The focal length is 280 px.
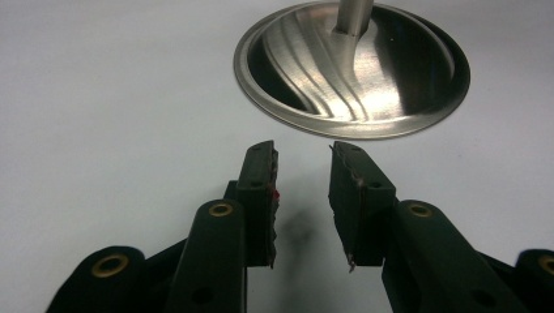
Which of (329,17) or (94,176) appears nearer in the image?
(94,176)

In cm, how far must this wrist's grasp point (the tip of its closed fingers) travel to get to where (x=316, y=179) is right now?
2.3

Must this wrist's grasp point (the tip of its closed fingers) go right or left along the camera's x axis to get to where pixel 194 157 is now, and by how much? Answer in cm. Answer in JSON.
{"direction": "left", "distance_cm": 5.1}

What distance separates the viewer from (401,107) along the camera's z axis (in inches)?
5.91

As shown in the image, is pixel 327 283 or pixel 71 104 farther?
pixel 71 104

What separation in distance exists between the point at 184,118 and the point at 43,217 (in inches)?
3.08

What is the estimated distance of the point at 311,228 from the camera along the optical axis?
0.382 ft

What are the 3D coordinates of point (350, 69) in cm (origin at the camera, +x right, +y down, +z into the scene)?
(4.3, -5.1, 16.5)

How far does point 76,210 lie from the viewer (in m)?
0.12

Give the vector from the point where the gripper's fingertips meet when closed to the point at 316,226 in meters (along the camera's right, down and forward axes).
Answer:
(0.007, 0.027, 0.006)

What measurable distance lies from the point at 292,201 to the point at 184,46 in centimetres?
14.4

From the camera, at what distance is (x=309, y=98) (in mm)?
156

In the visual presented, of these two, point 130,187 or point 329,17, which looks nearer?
point 130,187

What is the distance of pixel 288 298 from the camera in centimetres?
10.1

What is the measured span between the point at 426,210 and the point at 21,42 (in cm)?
28.7

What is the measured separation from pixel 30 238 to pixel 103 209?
0.03 m

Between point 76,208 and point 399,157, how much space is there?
5.93 inches

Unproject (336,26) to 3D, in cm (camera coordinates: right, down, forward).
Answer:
(3.5, -7.7, 16.7)

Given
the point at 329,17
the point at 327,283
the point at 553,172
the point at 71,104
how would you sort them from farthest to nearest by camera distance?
the point at 329,17, the point at 71,104, the point at 553,172, the point at 327,283

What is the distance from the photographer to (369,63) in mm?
166

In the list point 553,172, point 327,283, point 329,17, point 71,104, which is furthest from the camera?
point 329,17

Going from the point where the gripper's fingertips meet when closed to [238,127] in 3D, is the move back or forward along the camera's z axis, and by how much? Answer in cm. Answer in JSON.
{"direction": "forward", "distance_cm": 4.1}

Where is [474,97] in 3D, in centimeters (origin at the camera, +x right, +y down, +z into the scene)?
(11.2, -3.4, 16.0)

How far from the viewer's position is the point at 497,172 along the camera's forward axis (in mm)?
129

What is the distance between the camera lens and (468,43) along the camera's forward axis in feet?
0.63

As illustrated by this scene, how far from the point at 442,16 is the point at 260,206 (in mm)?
228

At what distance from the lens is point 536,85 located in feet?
0.54
